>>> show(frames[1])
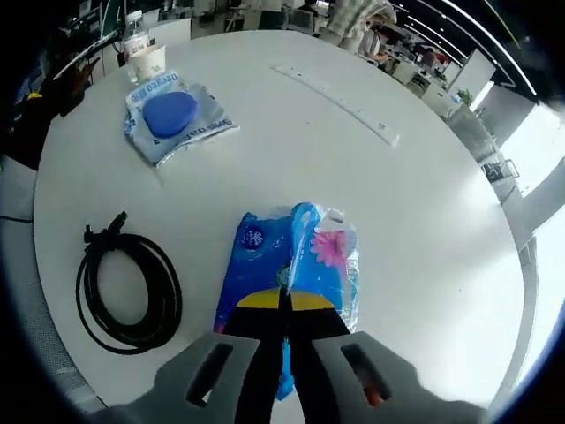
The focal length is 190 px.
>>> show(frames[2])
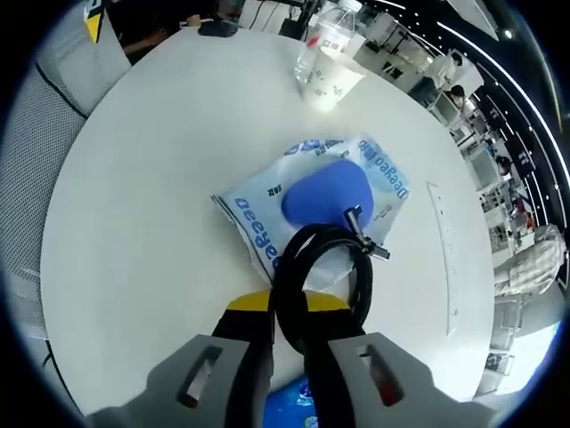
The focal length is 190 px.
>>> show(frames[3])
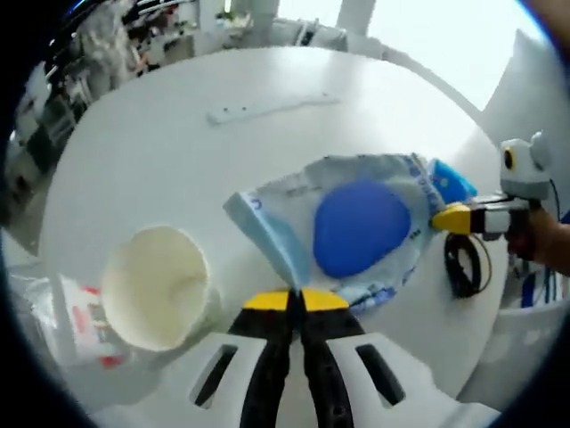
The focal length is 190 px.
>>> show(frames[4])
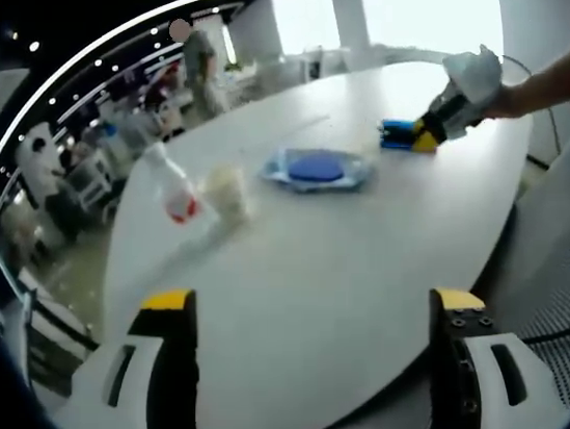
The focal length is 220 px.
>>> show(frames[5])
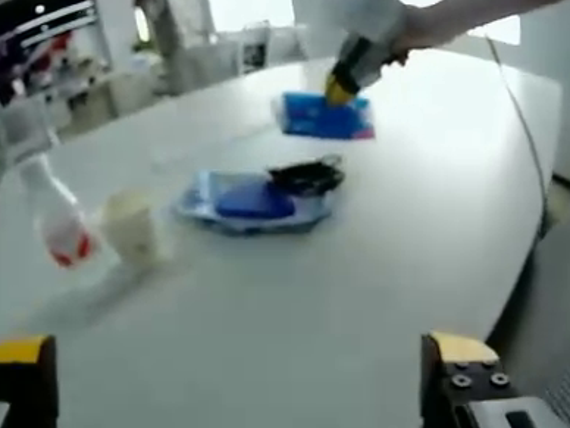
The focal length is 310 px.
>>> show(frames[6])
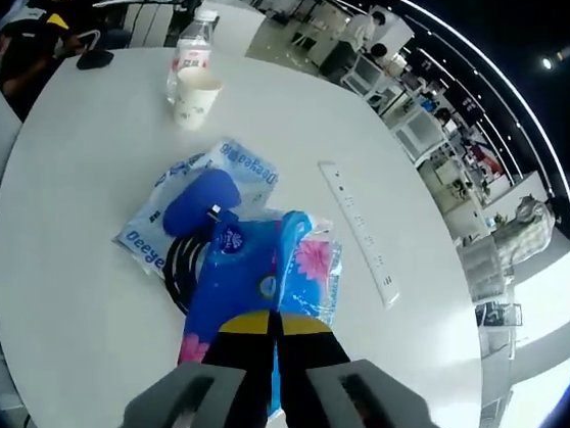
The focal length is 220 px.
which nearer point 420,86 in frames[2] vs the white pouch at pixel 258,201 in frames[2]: the white pouch at pixel 258,201 in frames[2]
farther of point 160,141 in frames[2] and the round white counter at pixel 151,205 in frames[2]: point 160,141 in frames[2]
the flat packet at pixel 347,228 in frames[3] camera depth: 14.1cm
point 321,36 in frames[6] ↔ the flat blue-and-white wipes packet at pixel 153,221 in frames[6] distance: 476.4cm
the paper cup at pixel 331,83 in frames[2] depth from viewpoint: 19.6cm
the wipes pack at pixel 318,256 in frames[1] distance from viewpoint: 11.5cm
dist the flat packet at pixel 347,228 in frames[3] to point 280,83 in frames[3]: 40.9cm
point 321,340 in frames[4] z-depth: 20.3cm
